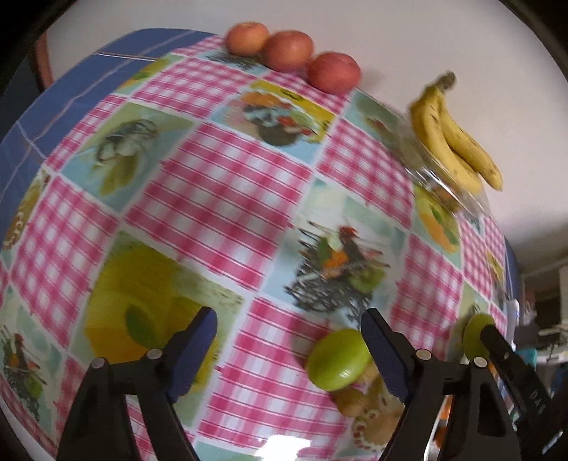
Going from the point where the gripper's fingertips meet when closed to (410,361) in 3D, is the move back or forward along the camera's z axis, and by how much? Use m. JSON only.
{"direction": "back", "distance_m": 0.066}

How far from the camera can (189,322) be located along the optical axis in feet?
0.449

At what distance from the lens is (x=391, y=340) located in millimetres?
78

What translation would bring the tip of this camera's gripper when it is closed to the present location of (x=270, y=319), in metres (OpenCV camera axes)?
(-0.013, 0.017, 0.024)

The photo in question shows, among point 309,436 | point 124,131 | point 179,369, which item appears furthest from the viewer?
point 124,131

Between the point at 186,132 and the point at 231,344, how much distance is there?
194 mm

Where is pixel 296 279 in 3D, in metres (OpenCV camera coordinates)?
(0.007, 0.023, 0.170)

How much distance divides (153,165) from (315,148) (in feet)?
0.528

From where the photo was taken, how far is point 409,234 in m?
0.214

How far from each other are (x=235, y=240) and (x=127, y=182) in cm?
11.3

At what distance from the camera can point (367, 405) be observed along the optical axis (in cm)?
15.6

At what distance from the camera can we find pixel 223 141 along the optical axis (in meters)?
0.181

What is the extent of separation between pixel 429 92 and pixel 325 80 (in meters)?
0.144

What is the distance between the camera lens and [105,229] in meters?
0.131

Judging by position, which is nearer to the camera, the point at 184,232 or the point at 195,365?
the point at 195,365

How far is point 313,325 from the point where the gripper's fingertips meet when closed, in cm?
4.6

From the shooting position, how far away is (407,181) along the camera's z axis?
0.246 meters

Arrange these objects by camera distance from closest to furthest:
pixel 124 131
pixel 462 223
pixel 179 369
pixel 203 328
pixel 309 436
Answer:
pixel 179 369, pixel 203 328, pixel 309 436, pixel 124 131, pixel 462 223

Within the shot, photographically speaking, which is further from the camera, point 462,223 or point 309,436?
point 462,223

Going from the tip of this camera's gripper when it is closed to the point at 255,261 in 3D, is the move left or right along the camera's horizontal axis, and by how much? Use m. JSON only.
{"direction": "left", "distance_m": 0.024}

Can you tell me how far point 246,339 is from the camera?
0.478 feet

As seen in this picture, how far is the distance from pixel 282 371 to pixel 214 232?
118 mm

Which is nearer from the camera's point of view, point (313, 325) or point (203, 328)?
point (203, 328)

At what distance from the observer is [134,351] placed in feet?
0.382

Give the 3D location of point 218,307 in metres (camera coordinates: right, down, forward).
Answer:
(-0.050, 0.042, 0.146)

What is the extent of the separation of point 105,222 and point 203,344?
0.451 ft

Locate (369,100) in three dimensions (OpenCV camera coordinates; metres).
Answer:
(0.143, -0.260, 0.296)
